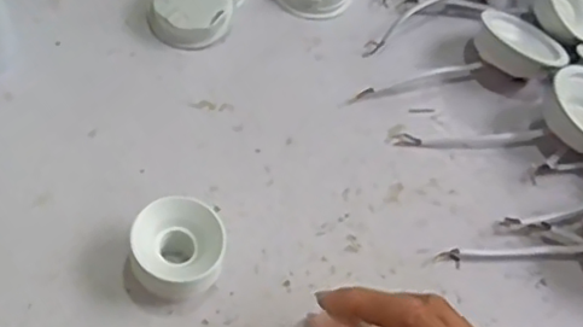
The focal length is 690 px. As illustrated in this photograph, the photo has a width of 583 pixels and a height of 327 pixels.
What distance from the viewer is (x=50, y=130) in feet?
1.602

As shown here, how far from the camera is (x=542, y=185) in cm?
54.9

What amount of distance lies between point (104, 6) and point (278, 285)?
27.9cm

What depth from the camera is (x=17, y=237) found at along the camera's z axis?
0.439 m

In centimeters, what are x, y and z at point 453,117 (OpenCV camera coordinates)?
(12.0, -3.6, 56.7)

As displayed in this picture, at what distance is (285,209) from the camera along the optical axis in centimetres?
49.4

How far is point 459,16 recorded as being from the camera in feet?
2.083

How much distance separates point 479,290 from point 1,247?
1.037 ft

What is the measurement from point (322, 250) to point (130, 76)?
19.8 centimetres

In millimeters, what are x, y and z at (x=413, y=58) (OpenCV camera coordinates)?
(96, -86, 597)

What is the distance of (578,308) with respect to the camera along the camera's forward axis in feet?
1.632

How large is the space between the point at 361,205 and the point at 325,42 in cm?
15.4

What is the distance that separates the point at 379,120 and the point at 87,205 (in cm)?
23.4

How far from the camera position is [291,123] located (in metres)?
0.537

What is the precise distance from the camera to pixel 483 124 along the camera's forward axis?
56.7cm

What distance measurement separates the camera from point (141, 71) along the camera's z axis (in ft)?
1.753

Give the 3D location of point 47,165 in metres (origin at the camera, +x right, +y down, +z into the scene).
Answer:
(-0.174, 0.002, 0.473)
